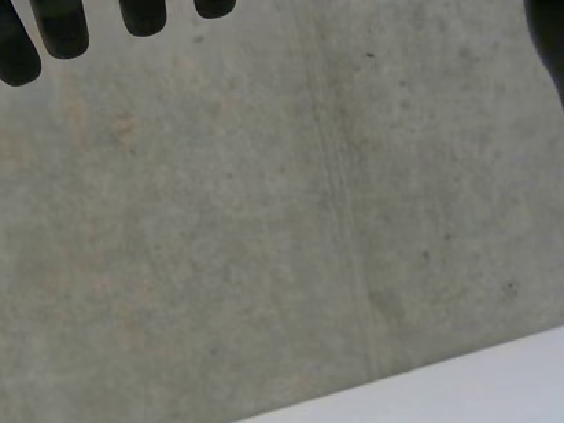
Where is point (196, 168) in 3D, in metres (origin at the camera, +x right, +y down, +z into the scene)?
(-0.106, -0.054, 0.664)

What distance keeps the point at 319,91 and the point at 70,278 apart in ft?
1.27

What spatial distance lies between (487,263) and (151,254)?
455 millimetres

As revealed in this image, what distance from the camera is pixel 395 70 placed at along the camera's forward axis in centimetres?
71.0

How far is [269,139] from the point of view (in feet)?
2.23

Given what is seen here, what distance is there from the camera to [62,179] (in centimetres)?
62.9

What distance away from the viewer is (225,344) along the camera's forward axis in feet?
2.27

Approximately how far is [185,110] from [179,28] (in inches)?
3.88

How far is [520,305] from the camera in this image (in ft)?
2.56

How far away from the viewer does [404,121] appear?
718 millimetres

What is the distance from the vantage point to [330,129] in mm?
697

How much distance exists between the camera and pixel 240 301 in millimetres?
690

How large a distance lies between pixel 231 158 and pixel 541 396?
45.5 cm

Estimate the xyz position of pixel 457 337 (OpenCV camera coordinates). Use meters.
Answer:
(0.241, 0.174, 0.762)

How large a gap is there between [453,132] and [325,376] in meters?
0.37

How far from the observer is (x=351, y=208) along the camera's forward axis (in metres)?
0.71

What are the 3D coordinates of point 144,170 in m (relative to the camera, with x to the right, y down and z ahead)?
(-0.169, -0.050, 0.650)

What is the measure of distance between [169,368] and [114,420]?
9.7 cm
